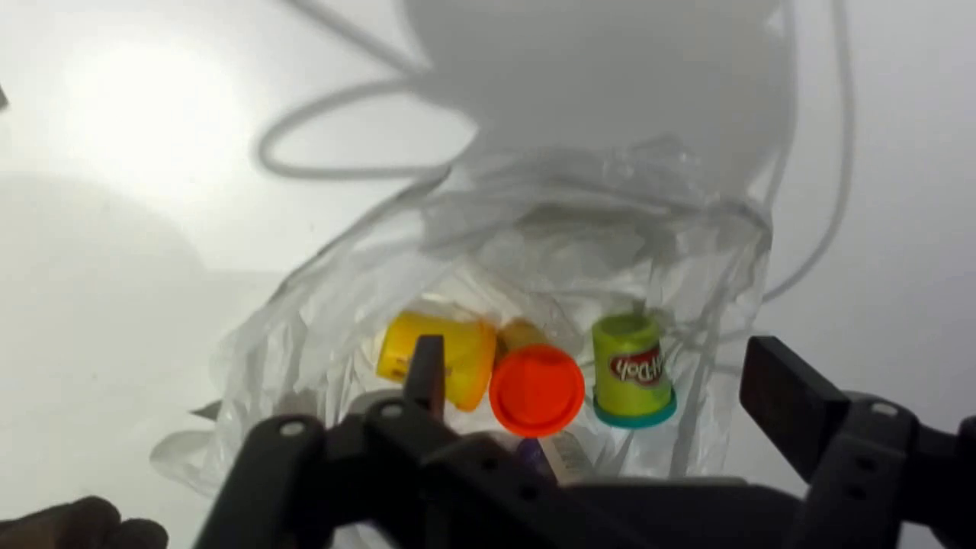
- the orange-lidded can at pixel 537,390 grasp width: 5cm
- the orange-lidded can at pixel 537,390–the green can at pixel 628,374 distance: 6cm
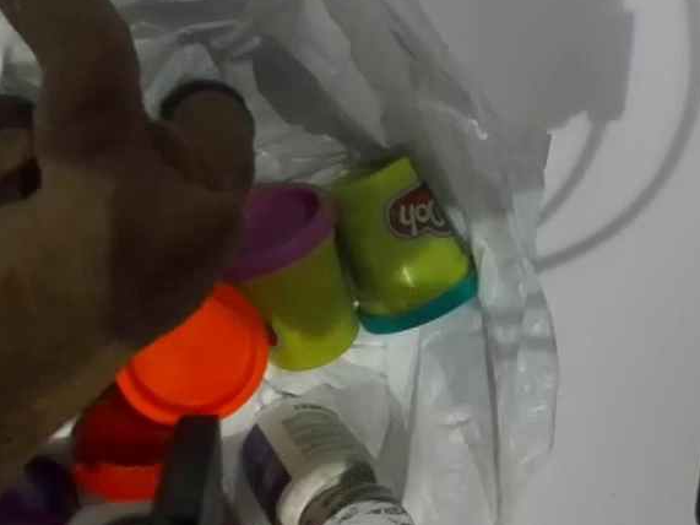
- the green can at pixel 401,243 grasp width: 4cm
- the orange lid at pixel 195,355–the green can at pixel 401,243 distance: 8cm
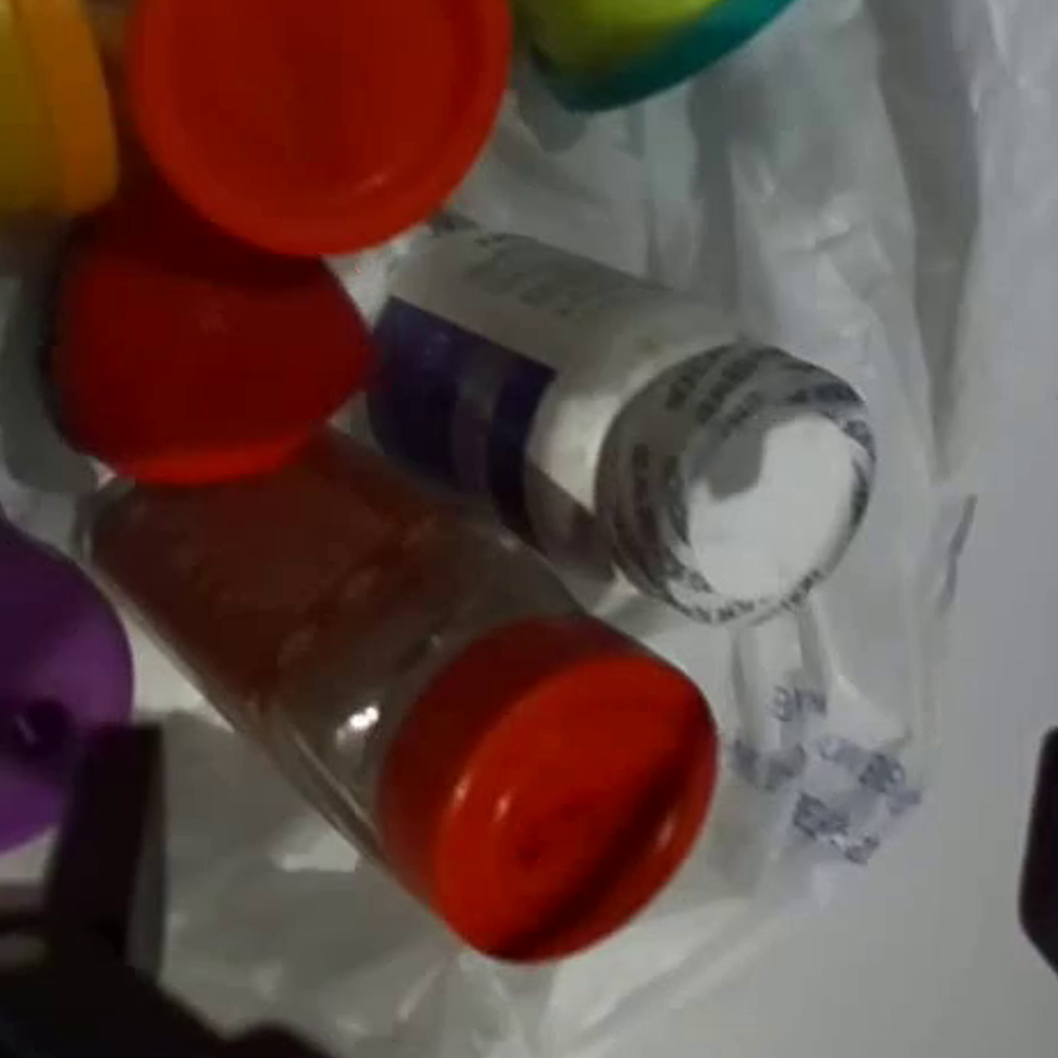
- the red-lidded jar grasp width: 4cm
- the white bottle at pixel 525,385–the red ball-like toy at pixel 202,367 distance: 5cm
